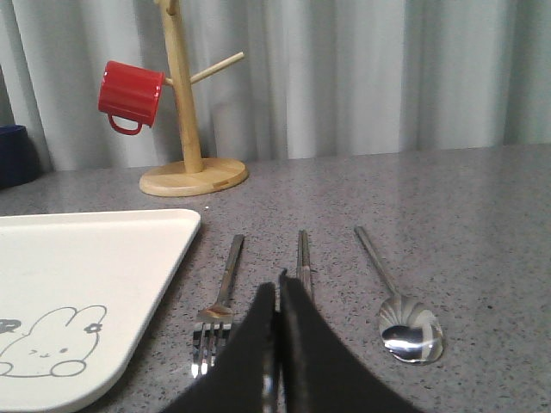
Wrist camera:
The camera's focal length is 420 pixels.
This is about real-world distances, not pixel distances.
If I drew a straight line from the point at (x=359, y=305) to the point at (x=99, y=24), how long would it be? Answer in a sentence.
=> The estimated distance from the point at (x=99, y=24) to the point at (x=359, y=305) is 56.1 cm.
How far into the scene is the point at (x=426, y=360), counting from the camera? Answer in a sentence.
=> The distance between the lens and the point at (x=426, y=360) is 24.1 cm.
How far is the point at (x=437, y=127) from the point at (x=107, y=43)? Answer in a sentence.
=> The segment joining the point at (x=437, y=127) and the point at (x=107, y=43) has a length of 51.6 cm.
Estimate how far from the lens the point at (x=68, y=132) is. Answer in a sentence.
=> The range from the camera to the point at (x=68, y=132) is 68.1 cm.
How much distance separates the camera from the point at (x=437, y=127)? Answer in a sentence.
=> The range from the camera to the point at (x=437, y=127) is 66.2 cm.
Please tell me the depth of the point at (x=359, y=305) as seen from the camera. Answer in a sentence.
=> Looking through the camera, the point at (x=359, y=305) is about 29.4 cm away.
The point at (x=355, y=354) and the point at (x=107, y=43): which is further from the camera? Answer in a sentence.
=> Seen from the camera, of the point at (x=355, y=354) and the point at (x=107, y=43) the further one is the point at (x=107, y=43).
How far is the point at (x=355, y=354) from the point at (x=68, y=132)? Answer in a sentence.
=> A string stretched from the point at (x=355, y=354) to the point at (x=68, y=132) would measure 60.3 cm.
